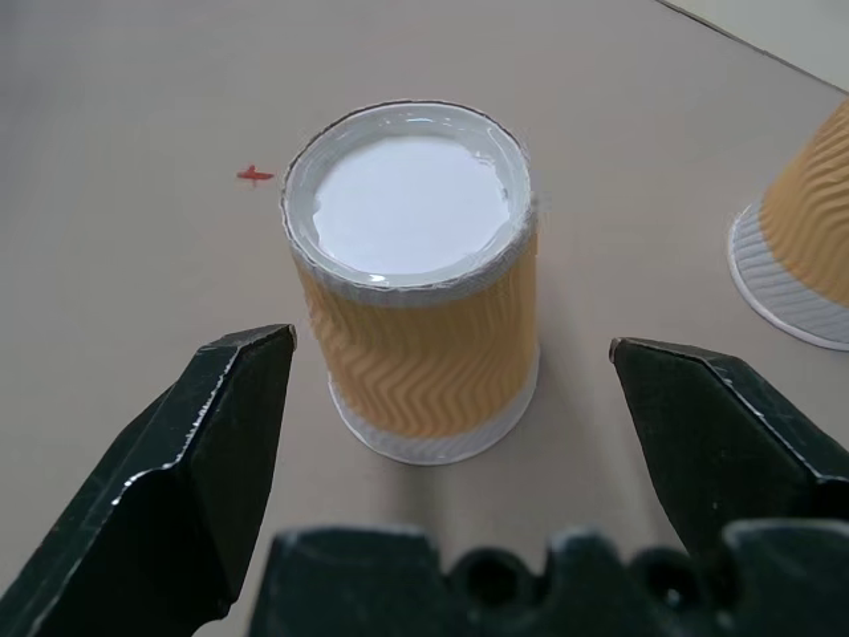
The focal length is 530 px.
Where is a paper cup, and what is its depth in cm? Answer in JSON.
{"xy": [411, 215], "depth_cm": 11.1}
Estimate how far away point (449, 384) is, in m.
0.13
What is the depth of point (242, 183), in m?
0.23
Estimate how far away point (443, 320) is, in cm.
11.0
